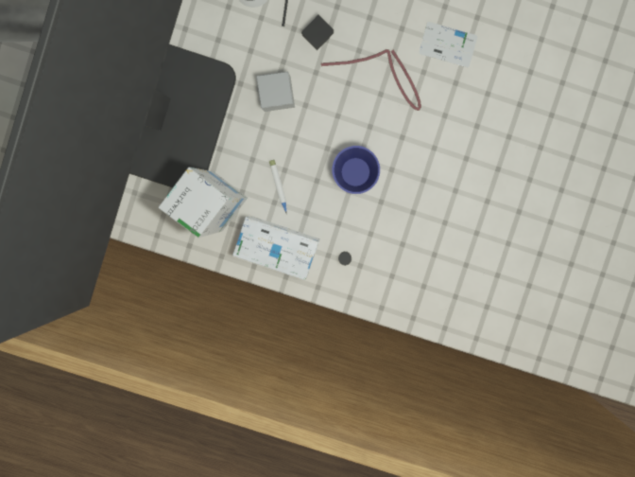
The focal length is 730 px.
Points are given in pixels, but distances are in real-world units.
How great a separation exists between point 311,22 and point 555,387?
46.37 inches

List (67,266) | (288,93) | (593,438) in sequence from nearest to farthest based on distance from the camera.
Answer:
(67,266) → (288,93) → (593,438)

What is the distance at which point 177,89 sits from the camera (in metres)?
1.200

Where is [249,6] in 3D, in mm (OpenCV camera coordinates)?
(-109, -375, 1190)

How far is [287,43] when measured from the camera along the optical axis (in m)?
1.198

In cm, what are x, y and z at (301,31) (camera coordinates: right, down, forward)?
(-2.5, -32.9, 116.9)

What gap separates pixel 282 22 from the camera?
119.3cm

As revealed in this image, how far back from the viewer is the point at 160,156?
120.7cm

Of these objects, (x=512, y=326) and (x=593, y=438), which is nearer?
(x=512, y=326)

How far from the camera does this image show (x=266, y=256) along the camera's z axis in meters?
1.141

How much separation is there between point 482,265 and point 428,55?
0.357 meters

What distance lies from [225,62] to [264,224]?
0.277 m

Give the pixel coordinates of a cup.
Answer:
(356, 169)

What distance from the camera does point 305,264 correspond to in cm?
113.9

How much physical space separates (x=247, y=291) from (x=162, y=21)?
3.031 feet

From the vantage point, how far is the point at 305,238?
1137 millimetres

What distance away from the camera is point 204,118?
120.0 centimetres

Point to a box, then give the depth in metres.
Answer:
(276, 247), 1.139 metres
